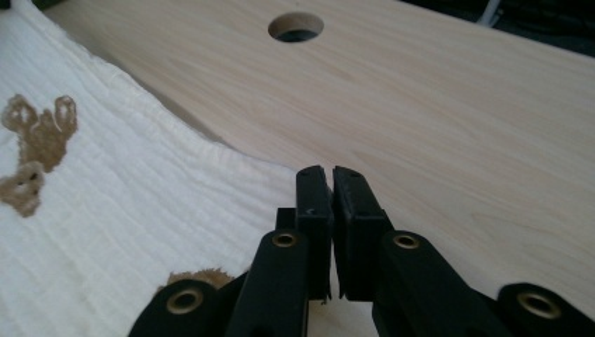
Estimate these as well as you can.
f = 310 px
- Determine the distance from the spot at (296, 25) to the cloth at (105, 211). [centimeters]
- 21.9 centimeters
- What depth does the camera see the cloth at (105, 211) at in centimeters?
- 18.3 centimeters
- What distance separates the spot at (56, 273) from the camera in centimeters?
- 16.4 centimeters
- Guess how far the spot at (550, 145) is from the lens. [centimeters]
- 18.1 centimeters
